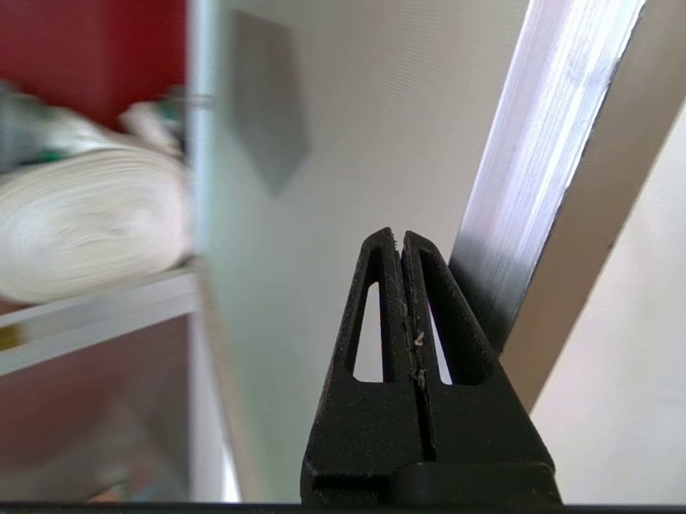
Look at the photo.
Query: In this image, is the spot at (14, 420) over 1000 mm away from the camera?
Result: no
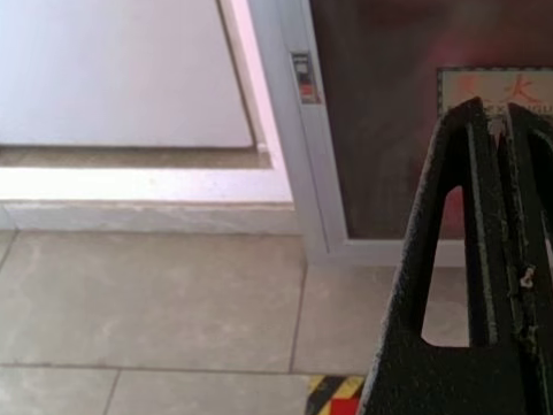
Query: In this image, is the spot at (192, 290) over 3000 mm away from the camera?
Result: no
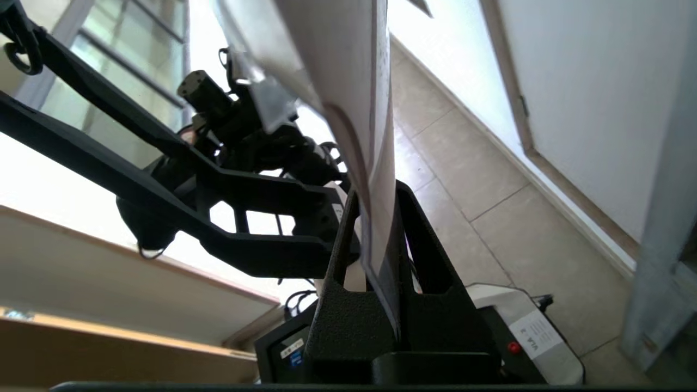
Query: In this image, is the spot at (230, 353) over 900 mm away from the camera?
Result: yes
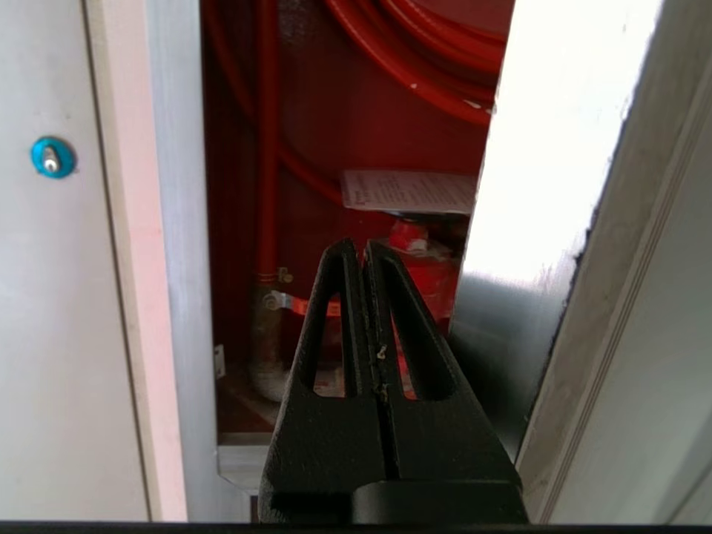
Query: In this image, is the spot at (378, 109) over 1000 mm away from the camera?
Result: no
